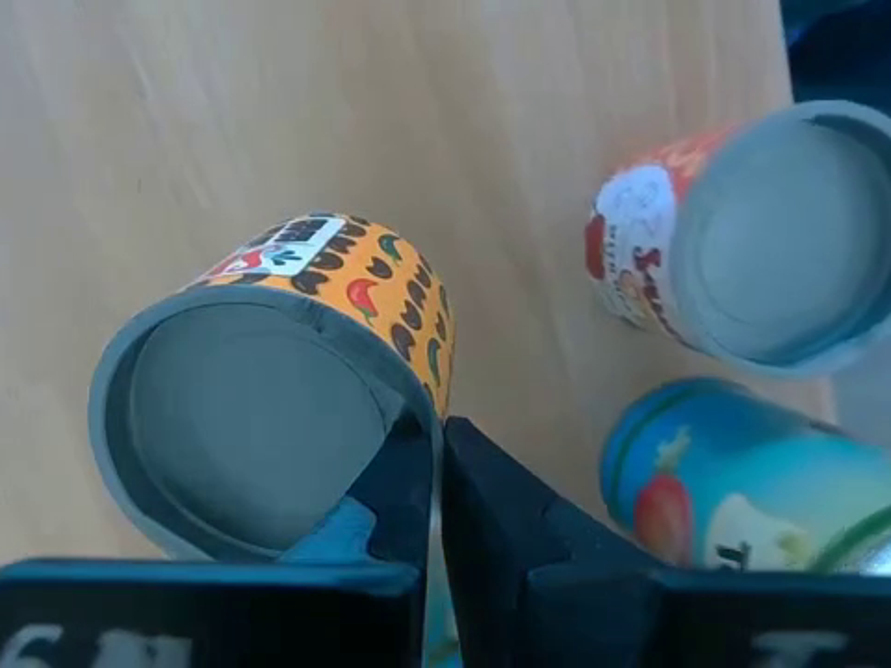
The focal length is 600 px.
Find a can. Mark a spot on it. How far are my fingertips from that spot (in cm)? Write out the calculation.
Where the fingertips would meet: at (429, 445), depth ≈ 11.0 cm
Can: at (760, 232), depth ≈ 14.7 cm
Ahead = object depth − fingertip depth = 14.7 − 11.0 = 3.7 cm
Right of the fingertips ≈ 8.5 cm
Down from the fingertips ≈ -4.6 cm
Total distance = √(ahead² + right² + down²) = √(3.7² + 8.5² + (-4.6)²) = 10.3 cm
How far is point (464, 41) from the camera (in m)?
0.183
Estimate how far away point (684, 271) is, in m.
0.145
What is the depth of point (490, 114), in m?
0.188
